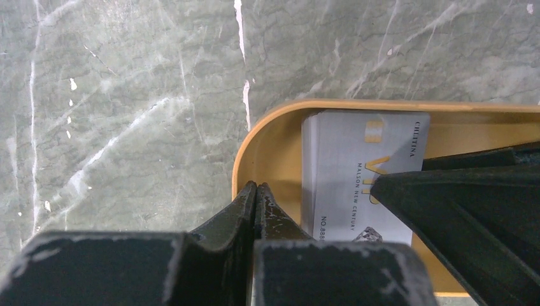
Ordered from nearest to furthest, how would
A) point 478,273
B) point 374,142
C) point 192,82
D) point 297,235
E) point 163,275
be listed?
point 163,275
point 297,235
point 478,273
point 374,142
point 192,82

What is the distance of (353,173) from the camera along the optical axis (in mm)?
142

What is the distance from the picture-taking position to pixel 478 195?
0.10 m

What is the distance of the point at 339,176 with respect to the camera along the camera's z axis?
0.14 m

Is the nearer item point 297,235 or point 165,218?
point 297,235

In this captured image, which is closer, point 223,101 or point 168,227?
point 223,101

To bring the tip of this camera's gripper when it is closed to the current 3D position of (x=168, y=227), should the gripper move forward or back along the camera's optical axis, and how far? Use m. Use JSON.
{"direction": "forward", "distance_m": 0.034}

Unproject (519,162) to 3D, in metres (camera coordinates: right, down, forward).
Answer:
(0.105, 0.003, 0.114)

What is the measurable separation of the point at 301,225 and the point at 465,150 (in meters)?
0.11

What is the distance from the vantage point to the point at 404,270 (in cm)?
3.2

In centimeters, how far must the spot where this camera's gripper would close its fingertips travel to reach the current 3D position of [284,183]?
2.9

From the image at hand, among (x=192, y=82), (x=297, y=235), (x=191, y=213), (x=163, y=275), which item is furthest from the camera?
(x=191, y=213)

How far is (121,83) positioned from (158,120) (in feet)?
0.09

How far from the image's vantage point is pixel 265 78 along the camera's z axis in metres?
0.16

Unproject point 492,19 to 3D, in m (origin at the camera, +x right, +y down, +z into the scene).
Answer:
(0.125, -0.076, 0.153)

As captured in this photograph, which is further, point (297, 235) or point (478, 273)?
point (478, 273)

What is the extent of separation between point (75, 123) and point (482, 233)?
0.21m

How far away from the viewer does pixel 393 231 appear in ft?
0.49

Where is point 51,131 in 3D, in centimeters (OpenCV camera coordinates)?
(-13.3, -1.4, 16.6)

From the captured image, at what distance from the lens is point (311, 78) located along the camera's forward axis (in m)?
0.16

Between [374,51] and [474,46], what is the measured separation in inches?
2.29

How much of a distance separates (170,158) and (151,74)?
5.1 centimetres

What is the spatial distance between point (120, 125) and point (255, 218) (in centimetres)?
11.4

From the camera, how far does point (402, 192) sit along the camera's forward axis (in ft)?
0.42

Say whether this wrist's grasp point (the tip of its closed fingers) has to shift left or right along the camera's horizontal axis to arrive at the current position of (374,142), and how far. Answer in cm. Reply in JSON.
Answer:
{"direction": "right", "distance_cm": 5.9}

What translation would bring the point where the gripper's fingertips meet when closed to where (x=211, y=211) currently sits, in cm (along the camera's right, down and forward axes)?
(-3.2, 2.0, 3.1)

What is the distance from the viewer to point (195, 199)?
17.8 cm
